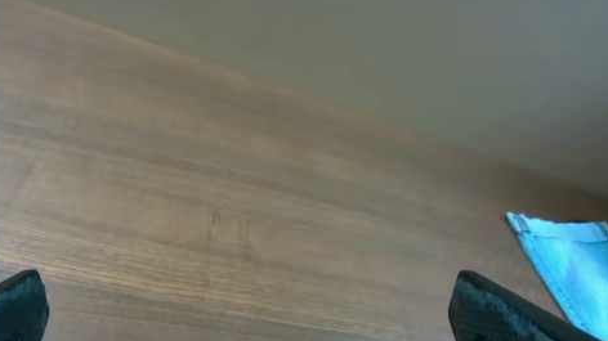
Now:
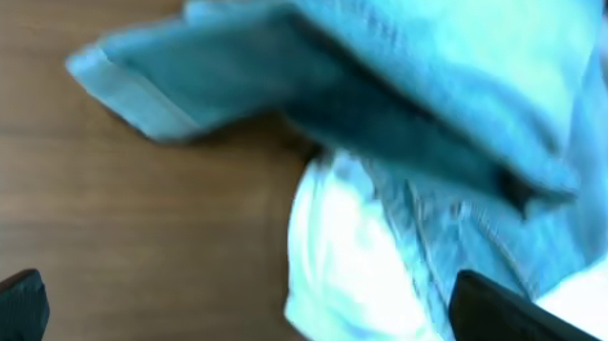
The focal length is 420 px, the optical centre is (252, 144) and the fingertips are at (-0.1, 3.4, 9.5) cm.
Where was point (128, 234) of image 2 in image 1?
[241, 324]
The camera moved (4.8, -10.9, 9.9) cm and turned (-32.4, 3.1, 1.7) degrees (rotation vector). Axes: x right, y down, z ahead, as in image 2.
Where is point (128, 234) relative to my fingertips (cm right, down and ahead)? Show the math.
Match in image 1: (241, 324)
Lens distortion: small
With the camera's turn undone = (241, 324) rotated by (32.4, -3.1, -1.7) degrees = (221, 77)
Shift in y = 77 - 234 = -157 px
Pixels from centre = 77 - 144 = -67 px
Depth = (focal length * move down - pixels from centre * move ahead) / shift = (420 * (-10.9) - (-67) * 9.9) / (-157) = (-4578 - (-663.3)) / (-157) = -3914.7 / (-157) = 24.9 cm
Right of the camera = (x - centre x) * depth / focal length = (128 - 252) * 24.9 / 420 = -7.4 cm
Down from the camera = (y - centre y) * depth / focal length = (234 - 144) * 24.9 / 420 = 5.3 cm
Offset = (right, down, depth) - fingertips = (-7.4, 5.3, 24.9) - (-0.1, 3.4, 9.5) = (-7.3, 1.9, 15.4) cm
Between the fingers? no
